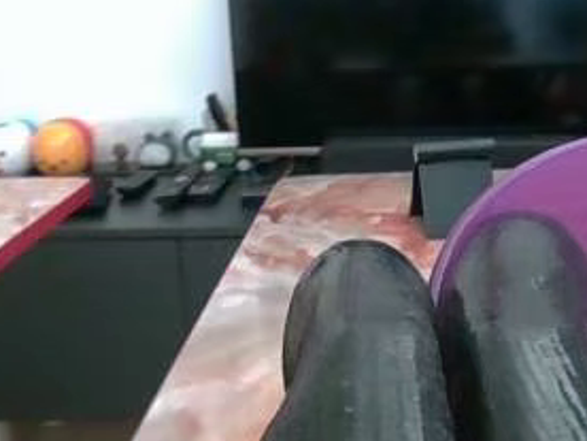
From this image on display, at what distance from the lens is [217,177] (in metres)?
1.510

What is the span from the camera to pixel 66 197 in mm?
942

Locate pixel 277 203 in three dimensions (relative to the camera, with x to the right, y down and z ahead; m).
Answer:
(-0.016, -0.016, 0.867)

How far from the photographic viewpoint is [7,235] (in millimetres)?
827

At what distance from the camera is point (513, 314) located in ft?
0.263

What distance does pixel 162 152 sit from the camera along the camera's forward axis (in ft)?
5.343

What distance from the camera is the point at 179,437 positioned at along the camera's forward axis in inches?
17.45

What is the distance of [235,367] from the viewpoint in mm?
514

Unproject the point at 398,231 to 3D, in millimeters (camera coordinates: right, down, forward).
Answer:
(92, 11, 761)

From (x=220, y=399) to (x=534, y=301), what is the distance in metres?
0.411

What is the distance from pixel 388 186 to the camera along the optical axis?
90.6cm

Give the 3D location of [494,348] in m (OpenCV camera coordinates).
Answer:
(0.018, 0.011, 0.076)

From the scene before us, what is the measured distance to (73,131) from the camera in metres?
1.598
